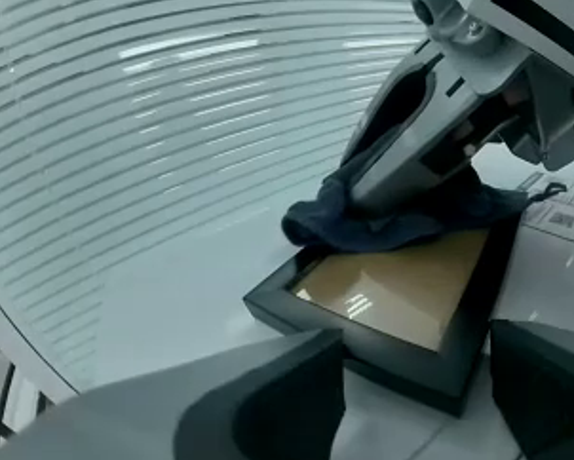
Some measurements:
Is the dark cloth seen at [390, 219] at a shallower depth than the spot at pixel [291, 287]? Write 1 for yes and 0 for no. 0
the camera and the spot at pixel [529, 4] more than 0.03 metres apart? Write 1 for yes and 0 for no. 1
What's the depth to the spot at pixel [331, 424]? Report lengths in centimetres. 8.5 centimetres
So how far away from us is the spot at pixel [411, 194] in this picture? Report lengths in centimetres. 14.8 centimetres
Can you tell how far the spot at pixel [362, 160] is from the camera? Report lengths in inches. 6.7 inches
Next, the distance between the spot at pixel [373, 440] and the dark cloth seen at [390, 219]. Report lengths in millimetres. 114 millimetres
